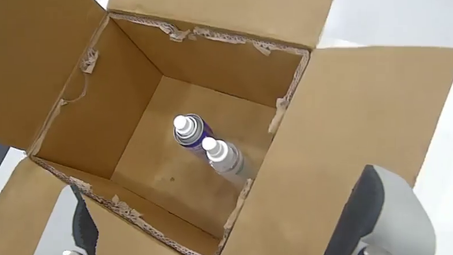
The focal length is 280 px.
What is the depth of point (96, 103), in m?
0.429
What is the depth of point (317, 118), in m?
0.247
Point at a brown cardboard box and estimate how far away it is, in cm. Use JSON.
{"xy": [213, 24], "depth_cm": 31.5}
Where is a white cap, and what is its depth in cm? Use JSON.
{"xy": [184, 126], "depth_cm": 34.6}
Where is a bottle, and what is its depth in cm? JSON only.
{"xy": [226, 158], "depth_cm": 31.7}
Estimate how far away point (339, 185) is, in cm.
22.3
